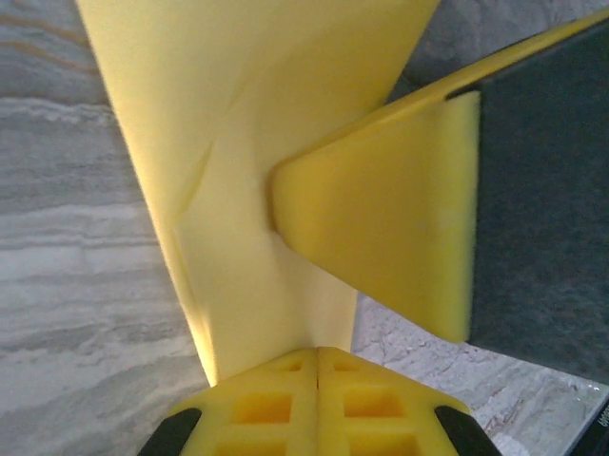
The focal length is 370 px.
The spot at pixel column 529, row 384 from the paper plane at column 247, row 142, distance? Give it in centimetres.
About 19.3 centimetres, straight-line.
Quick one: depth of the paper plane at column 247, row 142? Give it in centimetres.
7.4 centimetres, roughly.
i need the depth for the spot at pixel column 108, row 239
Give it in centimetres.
I'd estimate 6.3 centimetres.
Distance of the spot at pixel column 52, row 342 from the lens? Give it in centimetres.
Around 6.1 centimetres.
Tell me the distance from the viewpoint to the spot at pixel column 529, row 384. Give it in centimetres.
I'd say 18.7 centimetres.
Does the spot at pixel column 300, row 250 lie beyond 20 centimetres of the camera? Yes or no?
No.
